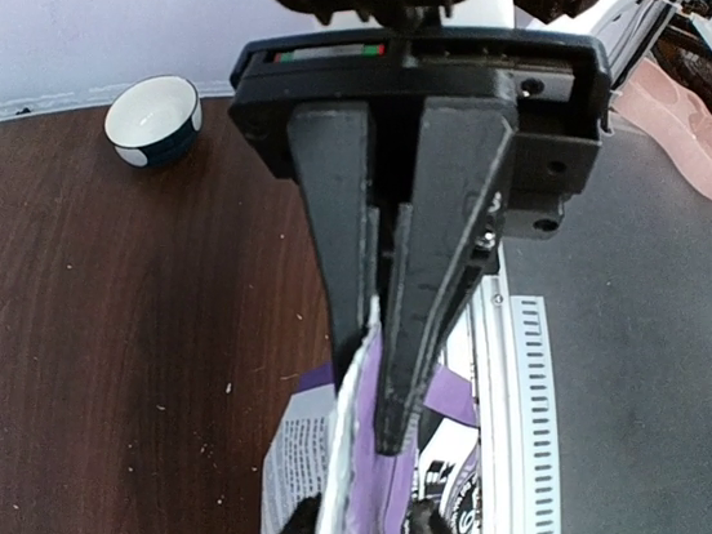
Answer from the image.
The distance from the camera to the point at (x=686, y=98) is 21.5 in.
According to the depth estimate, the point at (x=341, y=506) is 2.9 in from the camera.
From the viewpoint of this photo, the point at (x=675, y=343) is 16.3 in away.
